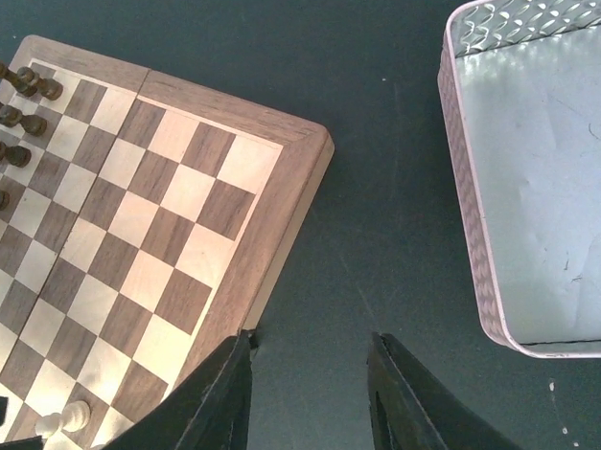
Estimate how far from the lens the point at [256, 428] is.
roughly 22.3 centimetres

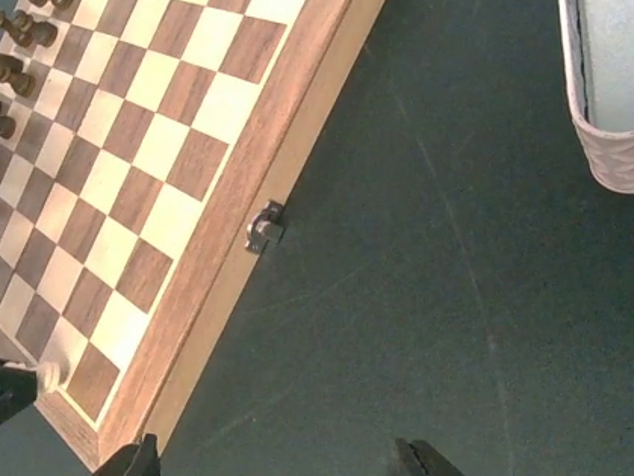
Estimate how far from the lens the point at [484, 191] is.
roughly 23.9 centimetres

